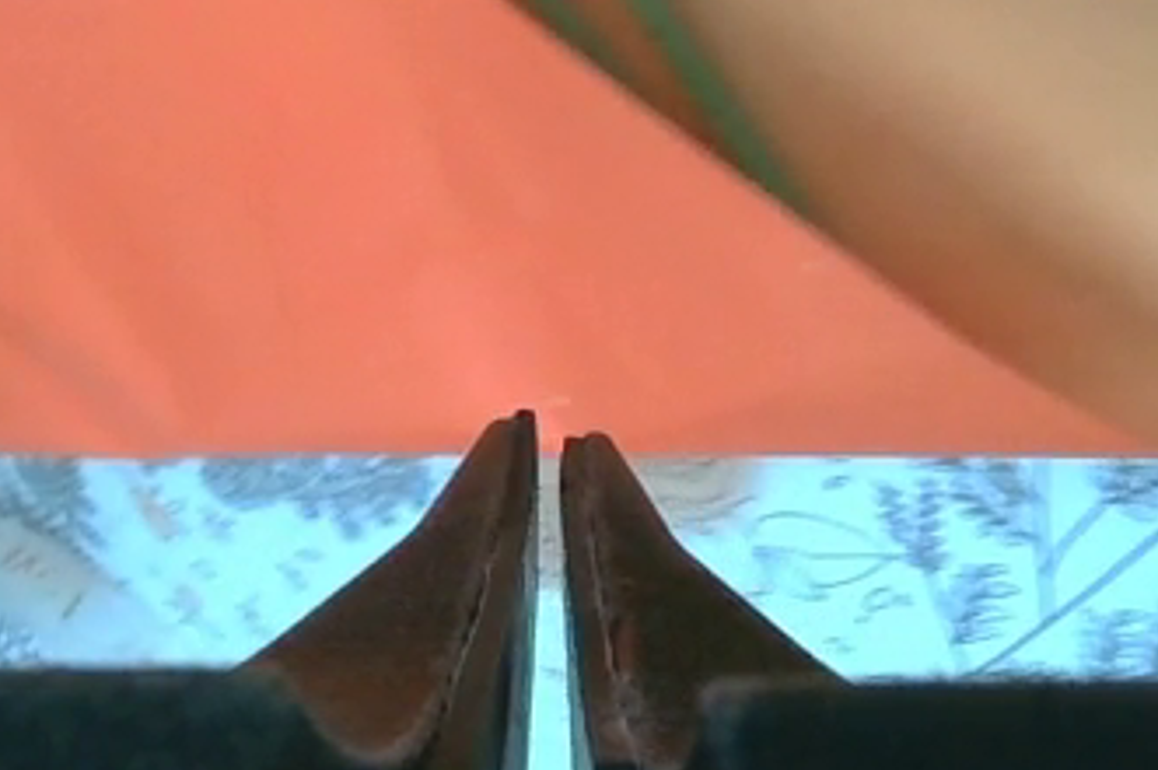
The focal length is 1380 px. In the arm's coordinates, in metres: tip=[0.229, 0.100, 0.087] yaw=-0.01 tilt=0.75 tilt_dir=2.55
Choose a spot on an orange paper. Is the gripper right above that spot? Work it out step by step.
Orange paper: at (257, 187)
Going straight down, the gripper lands at: (861, 229)
Offset right in the picture: about -0.121 m
Offset up in the picture: about -0.023 m, ignoring height (the point only appears above the landing spot because of the viewpoint)
Picture right, in the arm's axes = (cos(yaw), sin(yaw)) = (cos(-0.01), sin(-0.01)) = (1.000, -0.010)
Picture up, in the arm's axes = (-sin(yaw), cos(yaw)) = (0.010, 1.000)
Move = offset right * picture right + offset up * picture up = -0.121 * (1.000, -0.010) + (-0.023) * (0.010, 1.000) = (-0.121, -0.022) m
Goal = tip + move = (0.229, 0.100) + (-0.121, -0.022) = (0.108, 0.078) m
Length of the move = sqrt((-0.121)^2 + (-0.022)^2) = 0.123 m
Lined up (within 0.02 m)? 0.123 >= 0.02, so no
